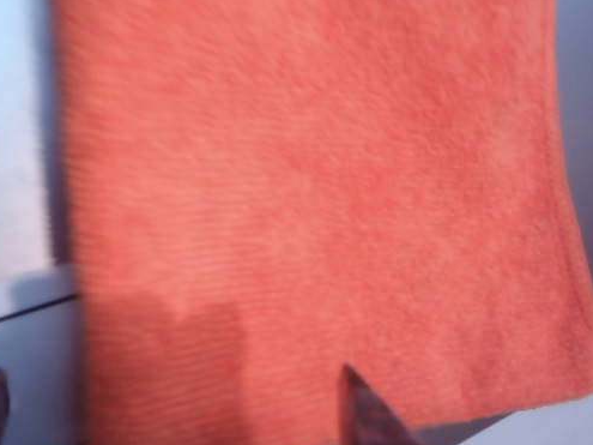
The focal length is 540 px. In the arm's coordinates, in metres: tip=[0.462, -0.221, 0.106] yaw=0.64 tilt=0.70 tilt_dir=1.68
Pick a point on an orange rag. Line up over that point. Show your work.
Orange rag: at (314, 158)
Where the gripper would land: (138, 355)
Offset right in the image ≈ 0.042 m
Offset up in the image ≈ 0.045 m
Image right, in the arm's axes = (cos(yaw), sin(yaw)) = (cos(0.64), sin(0.64)) = (0.802, 0.597)
Image up, in the arm's axes = (-sin(yaw), cos(yaw)) = (-0.597, 0.802)
Move = offset right × image right + offset up × image up = 0.042 × (0.802, 0.597) + 0.045 × (-0.597, 0.802) = (0.007, 0.061) m
Goal = tip + move = (0.462, -0.221) + (0.007, 0.061) = (0.469, -0.160) m
Distance to move = √(0.007² + 0.061²) = 0.061 m
Lined up before moving (within 0.02 m)? 0.061 ≥ 0.02, so no
